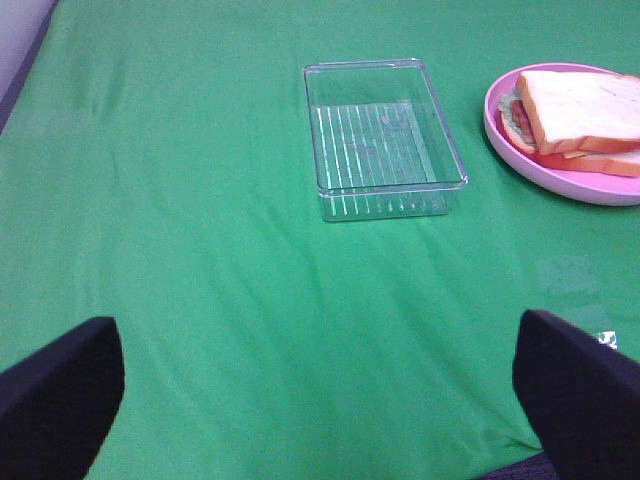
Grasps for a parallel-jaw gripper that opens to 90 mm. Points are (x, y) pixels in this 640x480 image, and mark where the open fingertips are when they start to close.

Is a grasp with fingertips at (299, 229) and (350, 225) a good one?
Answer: No

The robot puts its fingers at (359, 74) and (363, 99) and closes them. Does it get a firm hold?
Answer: Yes

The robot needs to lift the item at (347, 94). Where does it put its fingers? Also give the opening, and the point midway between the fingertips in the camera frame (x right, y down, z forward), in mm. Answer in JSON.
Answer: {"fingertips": [[410, 134], [456, 130]], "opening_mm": 50, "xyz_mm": [122, -90, 523]}

